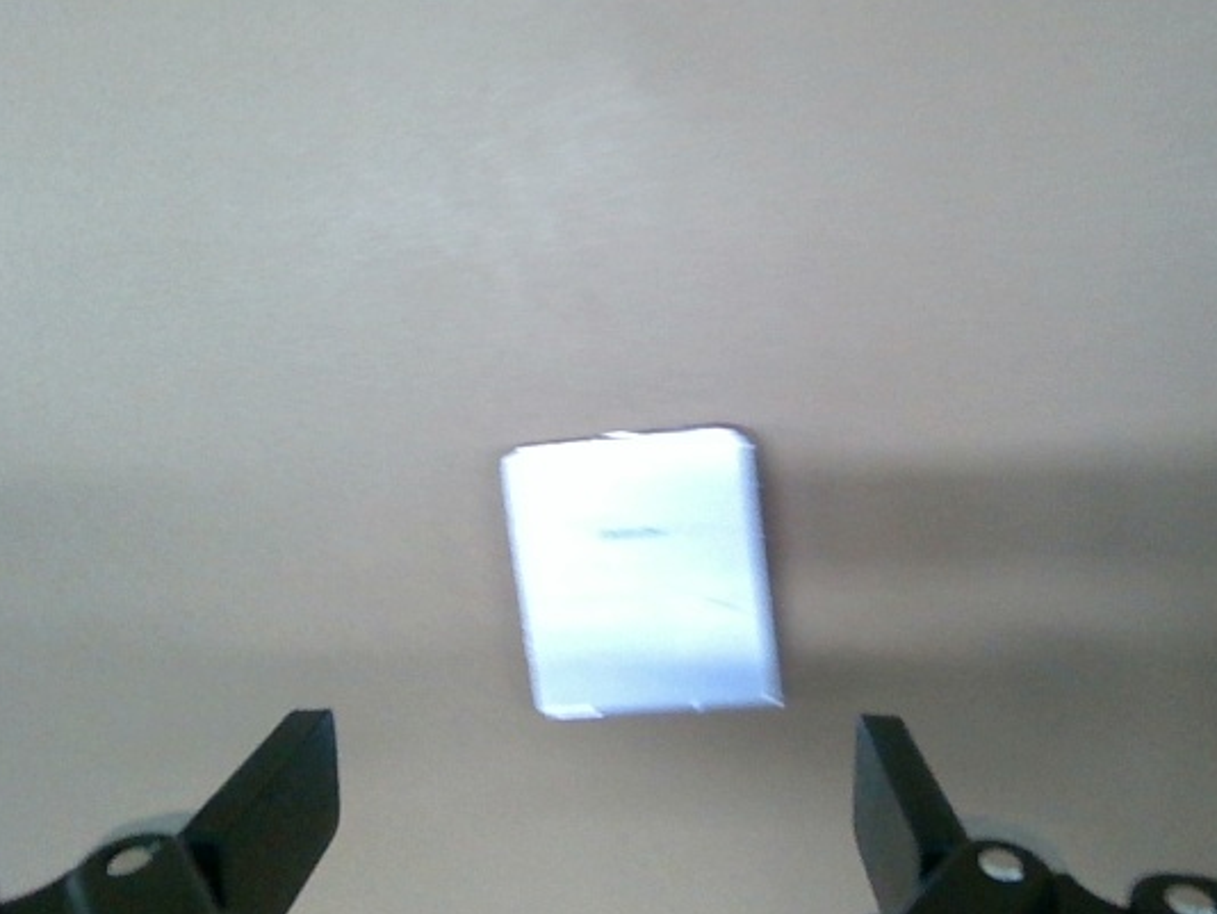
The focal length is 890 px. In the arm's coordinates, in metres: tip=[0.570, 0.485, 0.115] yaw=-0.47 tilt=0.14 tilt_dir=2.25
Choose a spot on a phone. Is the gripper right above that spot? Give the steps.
Phone: pixel (641, 570)
Where the gripper would land: (669, 588)
Gap right in the image ≈ -0.009 m
Gap up in the image ≈ 0.006 m
Image right, in the arm's axes = (cos(yaw), sin(yaw)) = (cos(-0.47), sin(-0.47)) = (0.892, -0.453)
Image up, in the arm's axes = (-sin(yaw), cos(yaw)) = (0.453, 0.892)
Move = gap right · image right + gap up · image up = -0.009 · (0.892, -0.453) + 0.006 · (0.453, 0.892) = (-0.005, 0.009) m
New position = tip + move = (0.570, 0.485) + (-0.005, 0.009) = (0.565, 0.494) m
Distance to move = √((-0.005)² + 0.009²) = 0.010 m
Lined up (within 0.02 m)? 0.010 < 0.02, so yes
